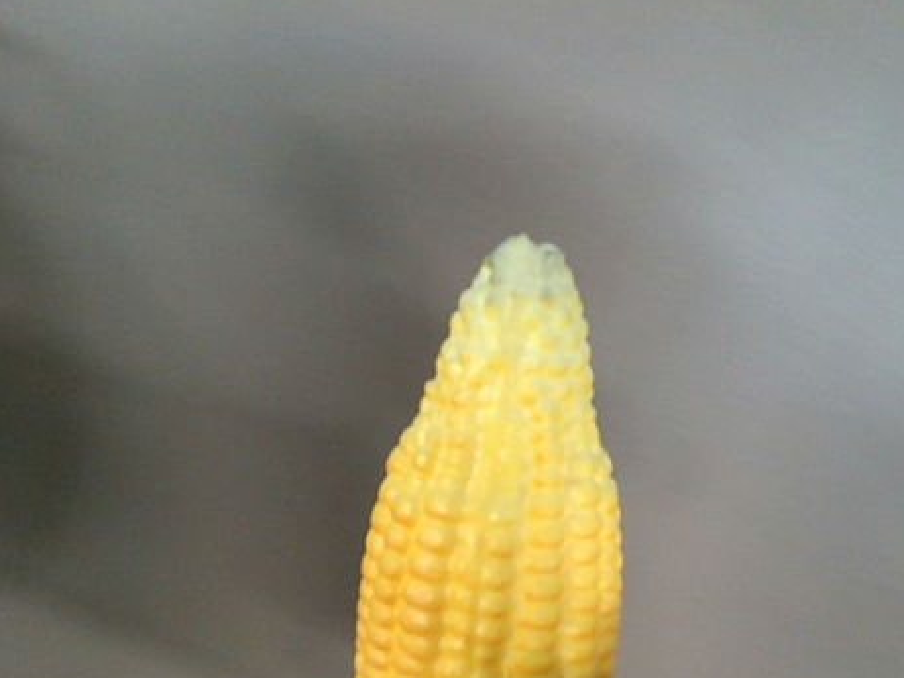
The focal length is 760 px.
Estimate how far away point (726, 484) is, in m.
0.287
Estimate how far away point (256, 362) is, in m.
0.293
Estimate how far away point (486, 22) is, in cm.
25.0
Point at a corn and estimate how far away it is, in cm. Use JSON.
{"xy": [490, 563], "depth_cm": 10.0}
